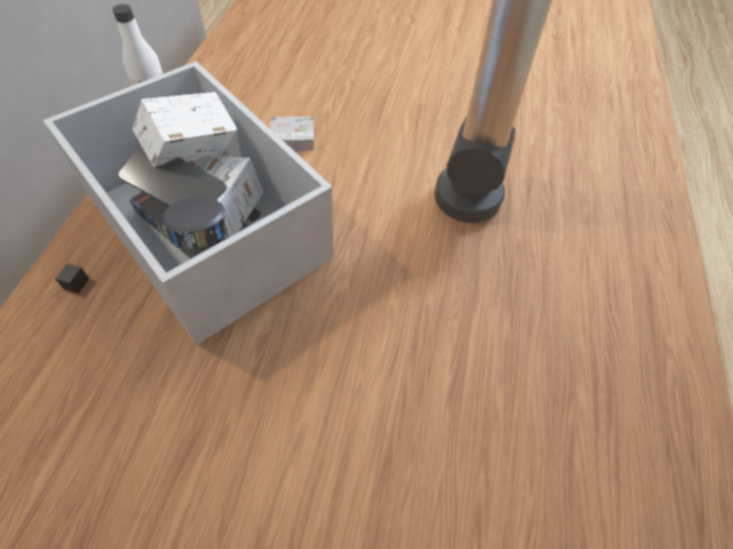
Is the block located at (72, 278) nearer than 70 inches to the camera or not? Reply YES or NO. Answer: YES
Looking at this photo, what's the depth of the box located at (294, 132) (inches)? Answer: The camera is 38.3 inches from the box located at (294, 132).
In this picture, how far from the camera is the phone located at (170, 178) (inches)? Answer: Around 29.5 inches.
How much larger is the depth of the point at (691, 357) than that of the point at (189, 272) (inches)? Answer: 5.6 inches behind.
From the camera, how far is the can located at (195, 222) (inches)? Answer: Depth: 26.1 inches.
